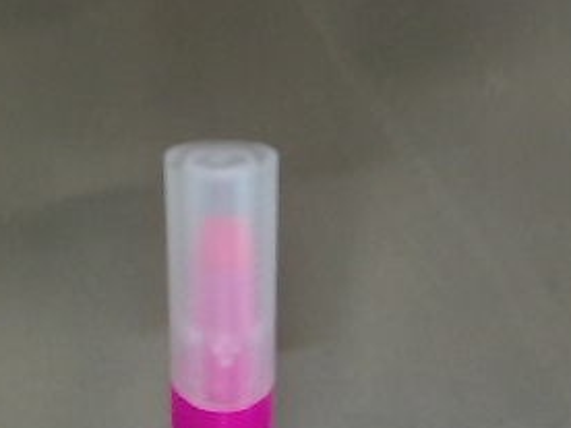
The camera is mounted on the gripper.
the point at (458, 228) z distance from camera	17.0 cm
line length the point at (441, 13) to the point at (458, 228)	3.7 cm
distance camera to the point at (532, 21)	15.9 cm
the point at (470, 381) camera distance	17.9 cm
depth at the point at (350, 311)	17.4 cm
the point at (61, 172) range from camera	16.3 cm
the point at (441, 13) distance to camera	15.8 cm
